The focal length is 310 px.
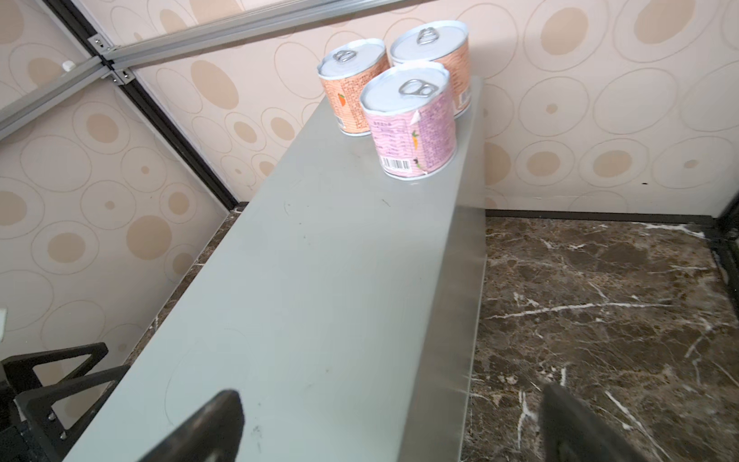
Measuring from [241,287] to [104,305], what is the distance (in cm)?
70.5

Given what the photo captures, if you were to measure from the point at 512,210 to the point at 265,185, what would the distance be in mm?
525

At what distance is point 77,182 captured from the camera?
68.8cm

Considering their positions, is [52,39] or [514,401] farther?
[52,39]

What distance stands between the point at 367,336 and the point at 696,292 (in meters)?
0.574

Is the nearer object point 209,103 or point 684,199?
point 684,199

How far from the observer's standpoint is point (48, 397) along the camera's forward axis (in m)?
0.288

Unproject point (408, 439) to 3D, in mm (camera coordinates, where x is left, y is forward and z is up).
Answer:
(-22, 163, -105)

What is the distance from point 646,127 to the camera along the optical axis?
461 millimetres

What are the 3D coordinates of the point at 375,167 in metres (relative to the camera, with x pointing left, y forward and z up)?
(-0.007, 0.296, 0.058)

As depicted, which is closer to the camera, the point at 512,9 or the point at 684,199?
the point at 512,9

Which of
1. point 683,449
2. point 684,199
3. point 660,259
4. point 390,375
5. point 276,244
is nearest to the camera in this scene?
point 390,375

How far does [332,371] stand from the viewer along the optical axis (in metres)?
0.187

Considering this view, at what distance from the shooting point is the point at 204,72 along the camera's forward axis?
67.4 cm

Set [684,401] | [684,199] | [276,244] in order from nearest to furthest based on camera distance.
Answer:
[276,244] → [684,401] → [684,199]

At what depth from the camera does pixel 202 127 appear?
81.1 cm

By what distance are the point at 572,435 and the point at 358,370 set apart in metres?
0.126

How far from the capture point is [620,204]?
573 millimetres

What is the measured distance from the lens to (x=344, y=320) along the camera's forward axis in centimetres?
20.5

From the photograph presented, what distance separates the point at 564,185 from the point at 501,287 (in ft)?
0.785

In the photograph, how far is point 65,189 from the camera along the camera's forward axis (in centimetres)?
67.3

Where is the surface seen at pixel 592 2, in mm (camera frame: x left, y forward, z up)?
(-291, 376, 279)

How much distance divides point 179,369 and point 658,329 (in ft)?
1.996
